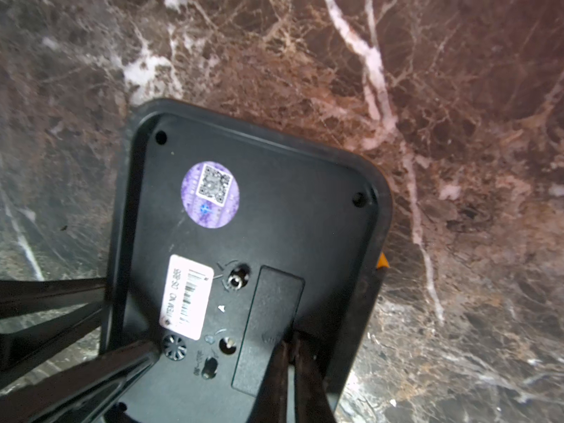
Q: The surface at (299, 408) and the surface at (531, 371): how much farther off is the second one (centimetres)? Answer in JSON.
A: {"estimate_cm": 5.1}
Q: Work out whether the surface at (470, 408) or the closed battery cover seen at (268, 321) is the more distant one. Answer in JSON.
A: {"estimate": "surface at (470, 408)"}
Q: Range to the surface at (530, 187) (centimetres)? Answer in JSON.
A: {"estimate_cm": 10.2}
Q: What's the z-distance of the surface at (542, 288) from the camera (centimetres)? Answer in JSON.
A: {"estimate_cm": 10.7}
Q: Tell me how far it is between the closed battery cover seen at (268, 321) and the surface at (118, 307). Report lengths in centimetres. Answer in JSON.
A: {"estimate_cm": 6.6}
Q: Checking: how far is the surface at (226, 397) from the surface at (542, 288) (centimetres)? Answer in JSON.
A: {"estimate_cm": 15.3}
